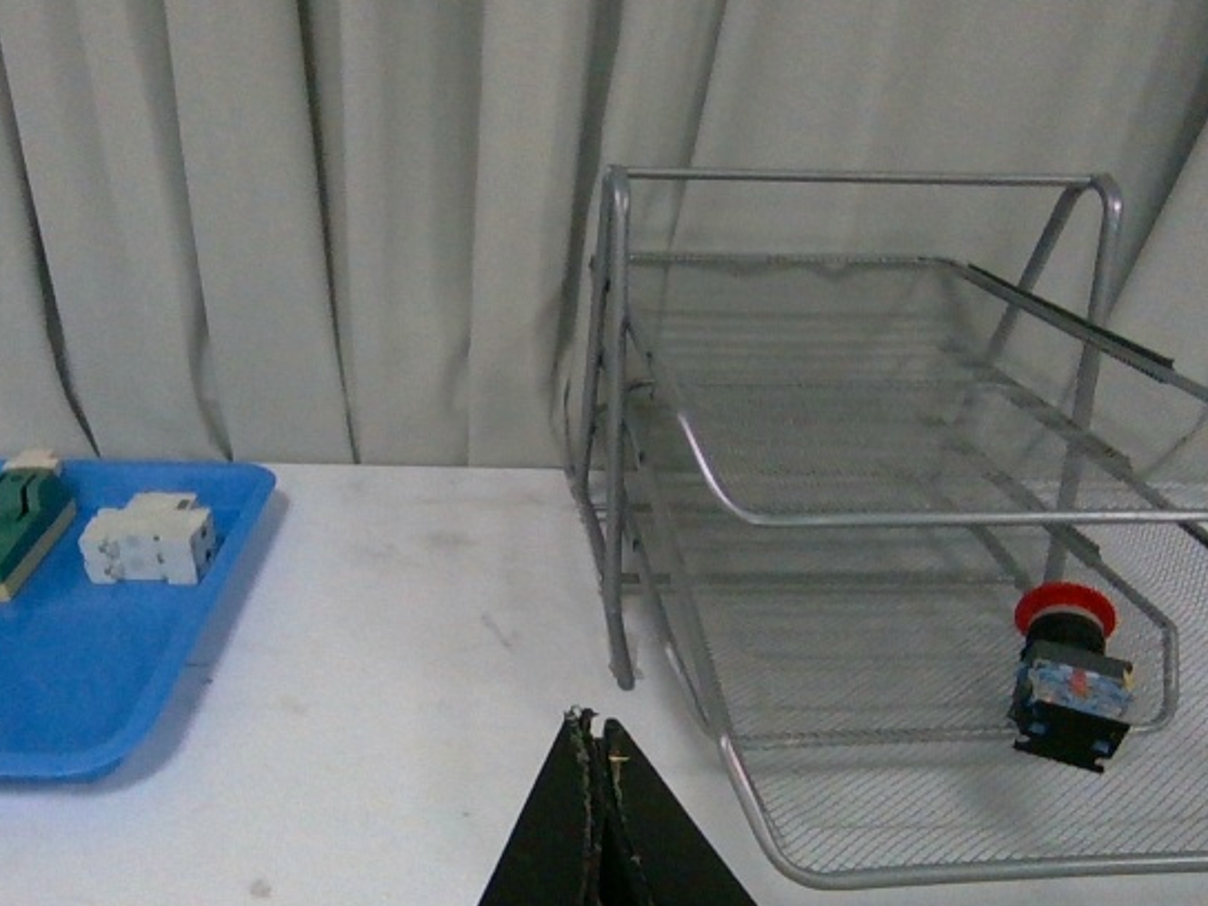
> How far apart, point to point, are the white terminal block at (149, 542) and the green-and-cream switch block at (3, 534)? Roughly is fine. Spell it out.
ten centimetres
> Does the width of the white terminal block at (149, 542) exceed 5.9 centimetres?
yep
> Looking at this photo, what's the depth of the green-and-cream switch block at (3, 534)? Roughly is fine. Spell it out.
fifty-seven centimetres
